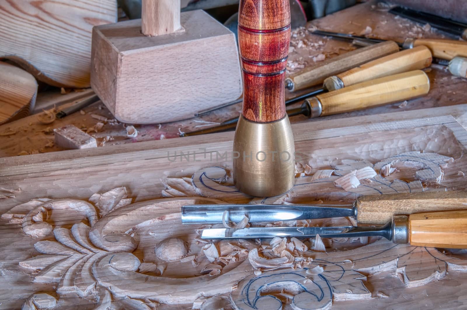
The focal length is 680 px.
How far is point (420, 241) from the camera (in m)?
0.42
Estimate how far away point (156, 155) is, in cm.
50.9
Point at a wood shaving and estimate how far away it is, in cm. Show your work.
Position in the image: (270, 262)
Edges: (248, 260), (293, 262)
Apparent size = √((293 − 248)² + (262 − 260)²) = 45 px
Actual size ≈ 2.8 cm
Distance = focal length × actual size / apparent size = 680 × 2.8 / 45 = 42.3 cm
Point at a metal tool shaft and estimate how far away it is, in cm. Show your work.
Position in the image: (298, 232)
Edges: (201, 234), (392, 231)
Apparent size = √((392 − 201)² + (234 − 231)²) = 191 px
Actual size ≈ 12.4 cm
Distance = focal length × actual size / apparent size = 680 × 12.4 / 191 = 44.1 cm
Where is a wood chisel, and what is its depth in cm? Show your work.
Position in the image: (353, 98)
Edges: (185, 135), (428, 81)
Apparent size = √((428 − 185)² + (135 − 81)²) = 249 px
Actual size ≈ 22.5 cm
Distance = focal length × actual size / apparent size = 680 × 22.5 / 249 = 61.4 cm
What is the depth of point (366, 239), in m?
0.44
